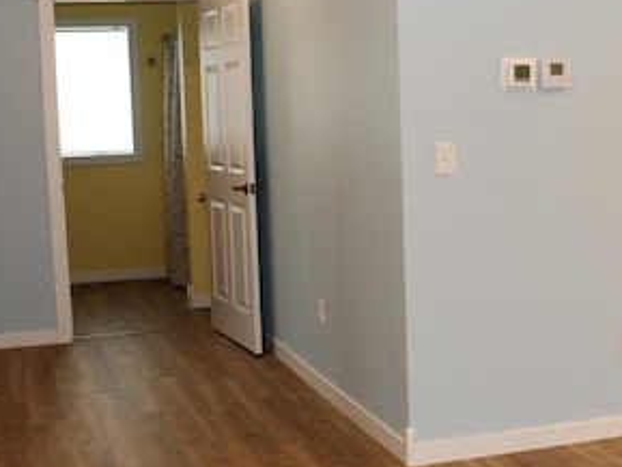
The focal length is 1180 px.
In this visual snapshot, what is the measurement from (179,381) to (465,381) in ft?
6.14

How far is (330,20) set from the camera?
16.1 ft

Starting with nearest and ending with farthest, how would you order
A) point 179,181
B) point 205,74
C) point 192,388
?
point 192,388 < point 205,74 < point 179,181

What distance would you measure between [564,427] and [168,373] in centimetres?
224

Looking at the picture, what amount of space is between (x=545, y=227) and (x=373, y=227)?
0.66 m

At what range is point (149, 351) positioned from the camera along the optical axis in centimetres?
646

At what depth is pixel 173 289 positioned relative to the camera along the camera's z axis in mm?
8703

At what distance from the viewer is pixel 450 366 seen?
4.26 m

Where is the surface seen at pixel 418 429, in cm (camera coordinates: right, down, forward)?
(39, 71, 424)

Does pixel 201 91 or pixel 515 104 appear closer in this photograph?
pixel 515 104

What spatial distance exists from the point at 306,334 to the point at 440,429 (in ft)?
4.75

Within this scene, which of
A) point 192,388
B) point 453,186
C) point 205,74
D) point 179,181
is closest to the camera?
point 453,186

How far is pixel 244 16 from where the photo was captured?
19.6 ft

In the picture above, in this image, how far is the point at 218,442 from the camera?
4.68 meters

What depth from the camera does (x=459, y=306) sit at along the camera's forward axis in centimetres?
426

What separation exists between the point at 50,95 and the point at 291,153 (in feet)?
5.77

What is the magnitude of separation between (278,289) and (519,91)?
2.23 metres

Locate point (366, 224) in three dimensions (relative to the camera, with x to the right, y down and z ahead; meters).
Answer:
(0.22, -0.03, 4.62)

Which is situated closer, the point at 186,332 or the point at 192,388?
the point at 192,388

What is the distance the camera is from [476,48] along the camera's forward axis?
4185 millimetres

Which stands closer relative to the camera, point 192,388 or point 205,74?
point 192,388

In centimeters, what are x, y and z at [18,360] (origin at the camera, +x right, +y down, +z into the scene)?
(-155, 68, 640)

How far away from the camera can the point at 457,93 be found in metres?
4.18
